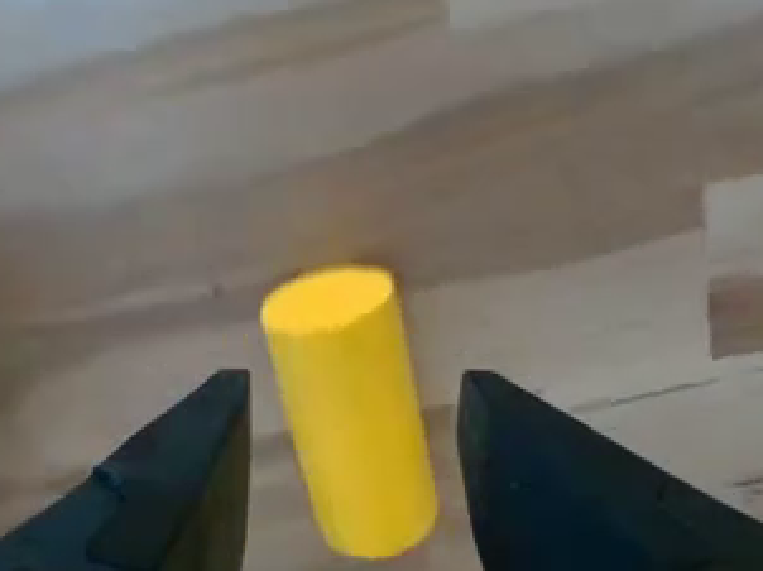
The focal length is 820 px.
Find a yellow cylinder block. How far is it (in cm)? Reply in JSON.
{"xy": [349, 410], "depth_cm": 17.8}
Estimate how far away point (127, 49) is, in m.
0.184
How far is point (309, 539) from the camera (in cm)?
23.8
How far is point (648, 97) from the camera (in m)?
0.177
